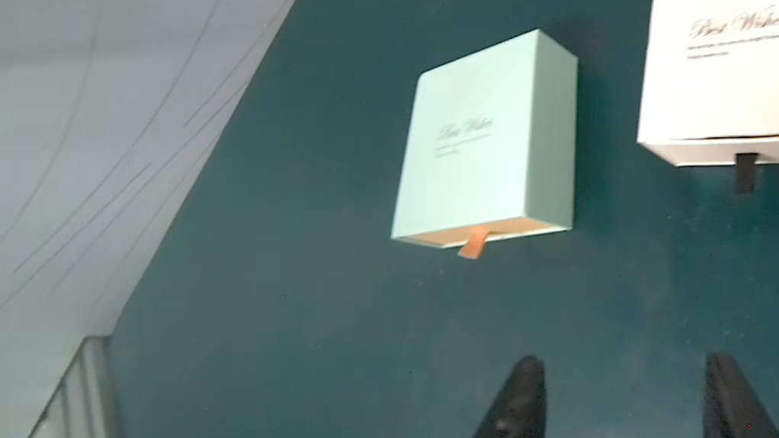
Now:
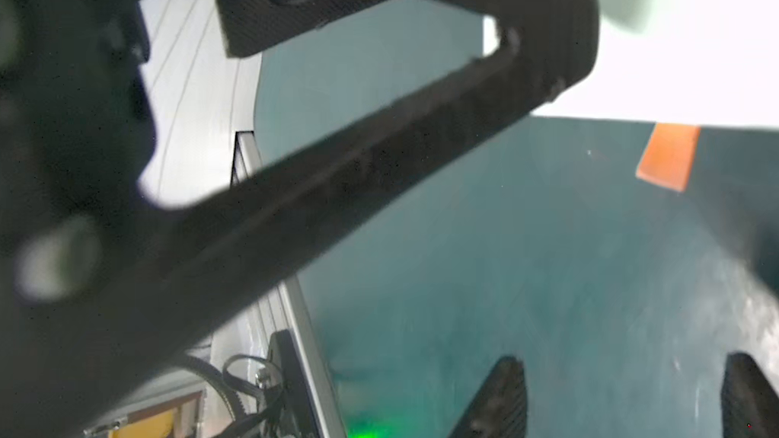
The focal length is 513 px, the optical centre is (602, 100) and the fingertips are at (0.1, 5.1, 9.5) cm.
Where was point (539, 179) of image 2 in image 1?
[391, 296]
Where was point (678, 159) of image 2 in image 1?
[477, 242]
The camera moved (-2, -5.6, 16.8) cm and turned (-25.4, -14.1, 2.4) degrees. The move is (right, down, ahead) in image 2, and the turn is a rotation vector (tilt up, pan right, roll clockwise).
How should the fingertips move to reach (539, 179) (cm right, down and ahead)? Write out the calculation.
Match in image 1: (391, 296)
Lens distortion: small, but non-square pixels can throw off triangulation
Estimated depth ≈ 17.0 cm
Right of the camera = (x − centre x) × depth / focal length = (539 − 602) × 17.0 / 513 = -2.1 cm
Down from the camera = (y − centre y) × depth / focal length = (179 − 100) × 17.0 / 513 = 2.6 cm
Offset = (right, down, depth) − fingertips = (-2.1, 2.6, 17.0) − (0.1, 5.1, 9.5) = (-2.2, -2.5, 7.5) cm
Between the fingers? no
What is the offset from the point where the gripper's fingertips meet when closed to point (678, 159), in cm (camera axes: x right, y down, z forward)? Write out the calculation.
Match in image 1: (477, 242)
Lens distortion: small, but non-square pixels can throw off triangulation
Estimated depth ≈ 13.1 cm
Right of the camera = (x − centre x) × depth / focal length = (678 − 602) × 13.1 / 513 = 1.9 cm
Down from the camera = (y − centre y) × depth / focal length = (159 − 100) × 13.1 / 513 = 1.5 cm
Offset = (right, down, depth) − fingertips = (1.9, 1.5, 13.1) − (0.1, 5.1, 9.5) = (1.8, -3.6, 3.6) cm
Between the fingers? no
